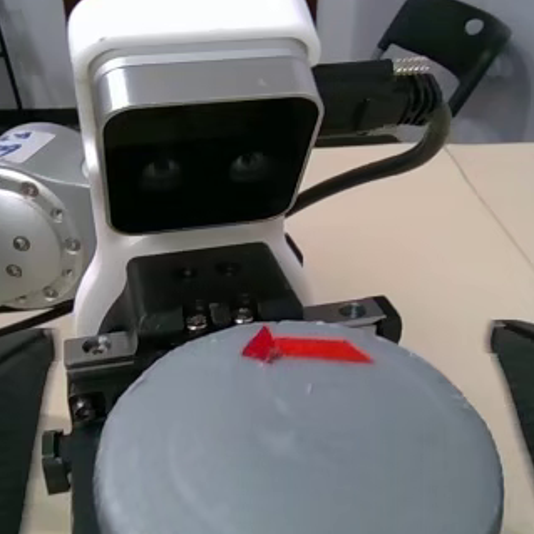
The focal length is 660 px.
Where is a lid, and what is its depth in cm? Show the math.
Location: (295, 481)
Edges: (96, 507), (503, 507)
Apparent size = 503 - 96 = 407 px
Physical size: about 4.3 cm
Depth = focal length * physical size / apparent size = 660 * 4.3 / 407 = 7.0 cm
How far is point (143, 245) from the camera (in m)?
0.16
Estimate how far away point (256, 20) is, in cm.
12.3
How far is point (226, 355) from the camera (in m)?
0.09
